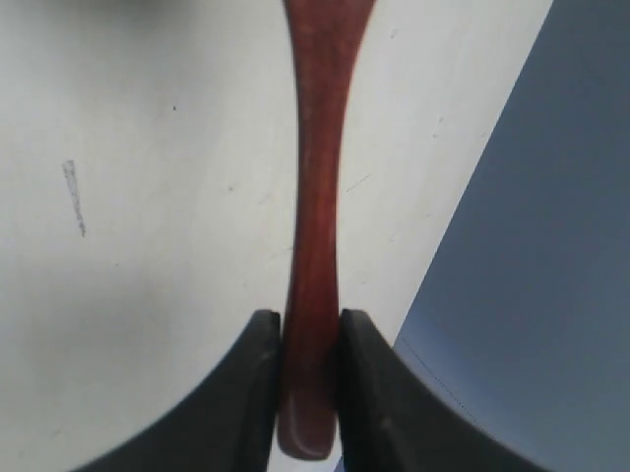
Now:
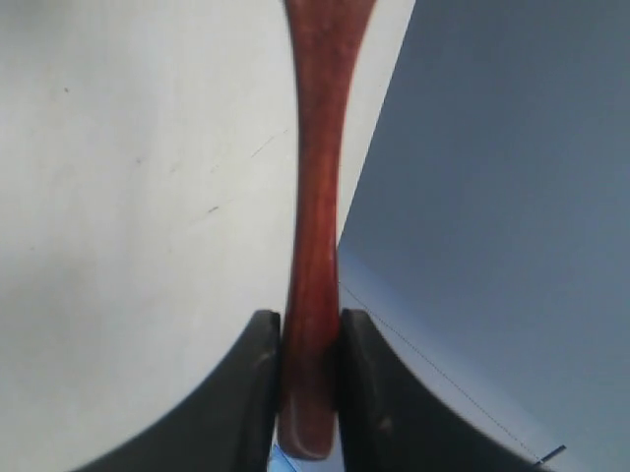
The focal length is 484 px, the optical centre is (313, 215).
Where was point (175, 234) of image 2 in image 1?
[252, 270]
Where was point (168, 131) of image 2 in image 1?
[264, 164]
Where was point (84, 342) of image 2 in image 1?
[147, 369]
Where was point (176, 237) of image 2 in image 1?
[253, 273]
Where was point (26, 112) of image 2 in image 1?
[135, 129]
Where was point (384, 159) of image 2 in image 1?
[467, 222]
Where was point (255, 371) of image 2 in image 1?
on the gripper
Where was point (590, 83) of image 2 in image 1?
out of view
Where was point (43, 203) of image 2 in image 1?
[135, 221]
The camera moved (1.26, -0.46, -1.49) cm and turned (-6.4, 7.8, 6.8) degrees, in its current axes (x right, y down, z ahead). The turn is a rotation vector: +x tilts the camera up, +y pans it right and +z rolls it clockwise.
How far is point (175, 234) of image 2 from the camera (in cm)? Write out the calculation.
In image 1: (252, 270)
Lens distortion: small
Corrected for the turn = (252, 270) rotated by (6.4, -7.8, -6.8) degrees = (188, 227)
Shift in x = 188 − 175 = 13 px
Pixels from centre = 188 − 313 = -125 px
Depth = (focal length × move right − pixels from centre × move ahead) / shift = (484 × 1.26 − (-125) × (-1.49)) / 13 = (609.84 − 186.25) / 13 = 423.59 / 13 = 32.6 cm
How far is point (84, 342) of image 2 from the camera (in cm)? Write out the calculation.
In image 1: (147, 369)
Lens distortion: small
Corrected for the turn = (147, 369) rotated by (6.4, -7.8, -6.8) degrees = (93, 341)
Shift in x = 93 − 84 = 9 px, too small to triangulate
Depth ≈ 32.7 cm
